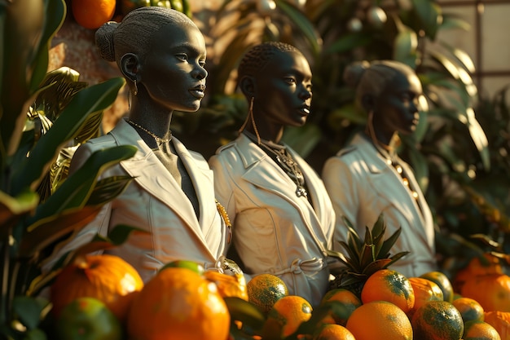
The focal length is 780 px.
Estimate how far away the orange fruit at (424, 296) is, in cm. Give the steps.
Edge pixels: (413, 277), (413, 313)
Actual size ≈ 8.0 cm
Apparent size = 313 − 277 = 36 px
Depth = focal length × actual size ÷ apparent size = 780 × 8.0 ÷ 36 = 173.3 cm
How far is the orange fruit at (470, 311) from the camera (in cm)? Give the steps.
Edge pixels: (453, 300), (483, 321)
Actual size ≈ 8.3 cm
Apparent size = √((483 − 453)² + (321 − 300)²) = 37 px
Depth = focal length × actual size ÷ apparent size = 780 × 8.3 ÷ 37 = 175.0 cm
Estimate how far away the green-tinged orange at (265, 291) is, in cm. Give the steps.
Edge pixels: (251, 302), (280, 278)
Actual size ≈ 8.0 cm
Apparent size = √((280 − 251)² + (302 − 278)²) = 38 px
Depth = focal length × actual size ÷ apparent size = 780 × 8.0 ÷ 38 = 164.2 cm
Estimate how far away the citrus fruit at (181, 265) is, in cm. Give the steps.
Edge pixels: (162, 267), (204, 270)
Actual size ≈ 6.7 cm
Apparent size = √((204 − 162)² + (270 − 267)²) = 42 px
Depth = focal length × actual size ÷ apparent size = 780 × 6.7 ÷ 42 = 124.4 cm
